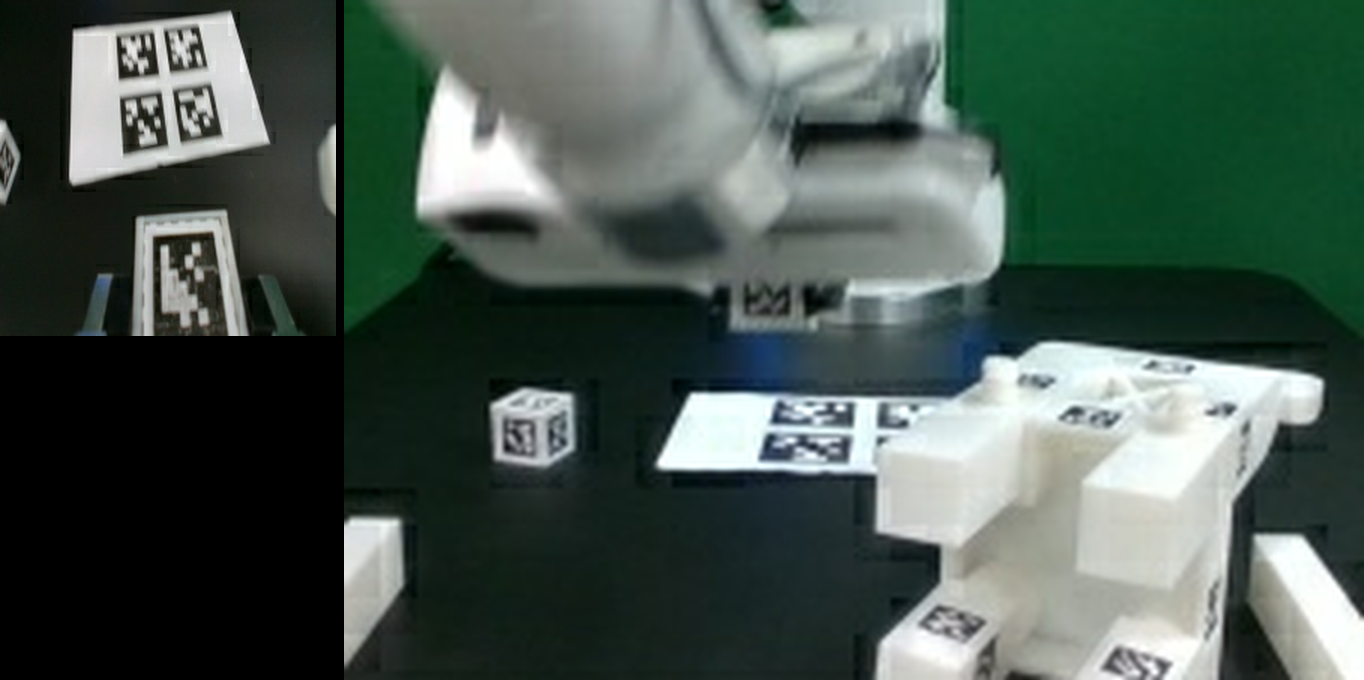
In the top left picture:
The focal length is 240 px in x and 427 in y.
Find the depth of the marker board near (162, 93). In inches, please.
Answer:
Its depth is about 10.8 inches.
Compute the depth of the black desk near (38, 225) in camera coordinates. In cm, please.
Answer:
The camera is 21.3 centimetres from the black desk near (38, 225).
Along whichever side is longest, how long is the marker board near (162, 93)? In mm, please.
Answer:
I'd put the marker board near (162, 93) at 211 millimetres.
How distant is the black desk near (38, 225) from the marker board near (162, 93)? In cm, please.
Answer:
Around 14.7 centimetres, point to point.
